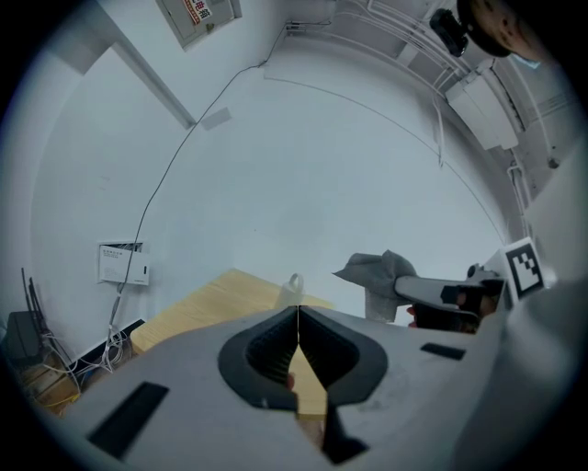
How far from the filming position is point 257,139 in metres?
0.72

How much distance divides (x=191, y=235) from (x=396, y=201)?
1.28 m

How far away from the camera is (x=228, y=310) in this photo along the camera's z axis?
0.38 meters

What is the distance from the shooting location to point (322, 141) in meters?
0.73

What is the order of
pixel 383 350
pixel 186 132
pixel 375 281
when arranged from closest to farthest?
1. pixel 383 350
2. pixel 375 281
3. pixel 186 132

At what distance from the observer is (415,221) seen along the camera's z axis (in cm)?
76.6

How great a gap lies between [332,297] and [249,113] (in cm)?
128.5

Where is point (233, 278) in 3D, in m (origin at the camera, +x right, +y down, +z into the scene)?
(-0.287, 0.197, 0.611)

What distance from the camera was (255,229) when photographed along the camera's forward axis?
2.400 ft

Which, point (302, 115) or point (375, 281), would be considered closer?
point (375, 281)

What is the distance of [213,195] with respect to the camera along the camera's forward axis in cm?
71.5

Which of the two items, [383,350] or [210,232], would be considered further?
[210,232]

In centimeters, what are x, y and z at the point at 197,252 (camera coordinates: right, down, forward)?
(-57.3, 9.3, 71.5)

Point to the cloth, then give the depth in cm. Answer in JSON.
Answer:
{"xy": [378, 279], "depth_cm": 15.8}

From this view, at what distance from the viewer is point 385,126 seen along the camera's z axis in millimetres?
745

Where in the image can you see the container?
(292, 287)

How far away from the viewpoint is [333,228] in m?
0.75

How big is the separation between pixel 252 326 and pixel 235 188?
0.79 meters

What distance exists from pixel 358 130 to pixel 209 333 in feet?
3.71
